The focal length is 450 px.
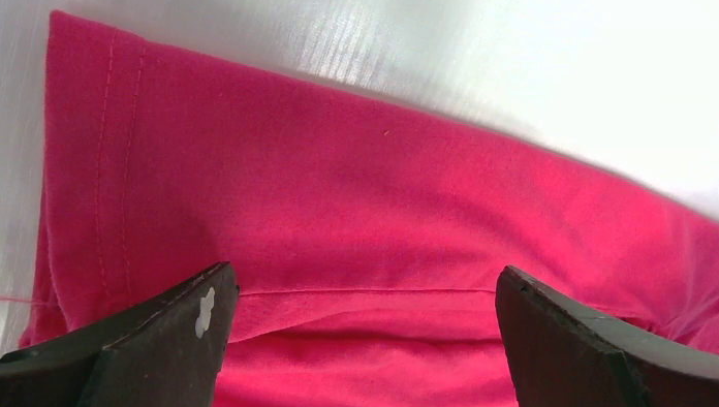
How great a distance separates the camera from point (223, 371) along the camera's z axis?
0.185 metres

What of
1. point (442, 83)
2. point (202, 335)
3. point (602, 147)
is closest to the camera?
point (202, 335)

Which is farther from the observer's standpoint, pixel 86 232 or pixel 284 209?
pixel 284 209

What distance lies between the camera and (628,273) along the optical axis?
0.290 meters

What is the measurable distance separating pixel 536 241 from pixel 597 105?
0.238ft

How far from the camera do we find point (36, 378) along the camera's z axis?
6.0 cm

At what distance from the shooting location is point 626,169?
249 mm

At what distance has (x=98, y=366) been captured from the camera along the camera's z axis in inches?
2.93

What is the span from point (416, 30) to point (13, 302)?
0.161 m

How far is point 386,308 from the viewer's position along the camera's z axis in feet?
0.685

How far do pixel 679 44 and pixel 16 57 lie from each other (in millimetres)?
267

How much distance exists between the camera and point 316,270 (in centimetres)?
18.0

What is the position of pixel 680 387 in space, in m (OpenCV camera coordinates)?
(0.045, 0.026, 0.060)

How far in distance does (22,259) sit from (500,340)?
0.794 feet

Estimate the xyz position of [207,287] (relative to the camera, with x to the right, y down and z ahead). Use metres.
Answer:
(-0.042, 0.024, 0.124)

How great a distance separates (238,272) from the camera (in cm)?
16.4

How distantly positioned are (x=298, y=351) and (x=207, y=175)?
95mm

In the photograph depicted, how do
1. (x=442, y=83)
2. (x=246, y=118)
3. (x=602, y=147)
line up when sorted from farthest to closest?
(x=602, y=147)
(x=442, y=83)
(x=246, y=118)

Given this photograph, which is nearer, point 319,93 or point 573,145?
point 319,93

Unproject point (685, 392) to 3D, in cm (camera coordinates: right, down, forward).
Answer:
(4.5, 2.6, 5.9)

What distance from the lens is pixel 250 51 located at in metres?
0.137

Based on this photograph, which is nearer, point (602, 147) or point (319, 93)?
point (319, 93)

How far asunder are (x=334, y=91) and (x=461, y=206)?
0.081 meters
